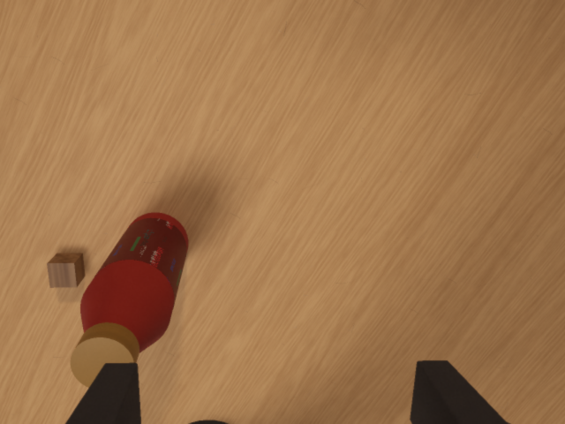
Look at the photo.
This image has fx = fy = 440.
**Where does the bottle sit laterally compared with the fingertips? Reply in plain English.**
6.8 cm to the left, approximately.

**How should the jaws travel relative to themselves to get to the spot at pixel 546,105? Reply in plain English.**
The spot at pixel 546,105 is 23.4 cm to the right, 6.4 cm up and 25.5 cm forward.

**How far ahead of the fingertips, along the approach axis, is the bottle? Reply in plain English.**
Approx. 12.7 cm.

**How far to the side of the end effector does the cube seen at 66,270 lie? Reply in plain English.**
It's 14.5 cm to the left.

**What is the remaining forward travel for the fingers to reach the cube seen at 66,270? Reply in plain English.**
Approx. 23.3 cm.

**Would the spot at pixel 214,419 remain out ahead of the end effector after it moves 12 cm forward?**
yes

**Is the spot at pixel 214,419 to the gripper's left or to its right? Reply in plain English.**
Hmm, left.

